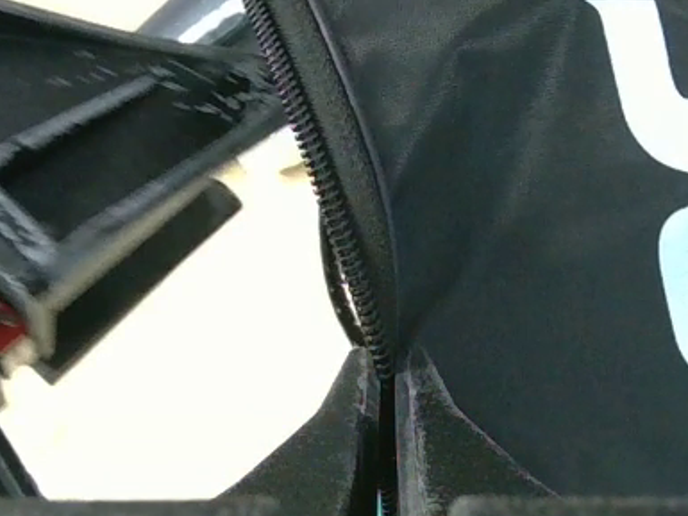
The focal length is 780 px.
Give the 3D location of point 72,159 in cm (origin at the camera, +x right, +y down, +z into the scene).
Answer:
(-5.1, -1.9, 15.2)

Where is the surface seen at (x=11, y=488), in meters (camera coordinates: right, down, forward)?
(-0.218, 0.152, 0.521)

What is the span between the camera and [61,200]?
14.7 cm

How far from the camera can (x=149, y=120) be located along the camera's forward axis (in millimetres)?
163

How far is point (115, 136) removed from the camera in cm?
15.8

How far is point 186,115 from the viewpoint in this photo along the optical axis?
0.168m

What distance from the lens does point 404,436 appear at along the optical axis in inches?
3.84

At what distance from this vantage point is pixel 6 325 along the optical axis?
149 millimetres

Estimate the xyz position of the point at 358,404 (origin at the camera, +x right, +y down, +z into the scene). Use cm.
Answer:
(0.2, 2.1, 10.8)

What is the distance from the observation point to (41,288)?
0.133 m

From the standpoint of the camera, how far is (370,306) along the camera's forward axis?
0.115 metres

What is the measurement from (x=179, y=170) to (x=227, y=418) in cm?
27.6

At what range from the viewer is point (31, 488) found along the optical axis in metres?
0.513
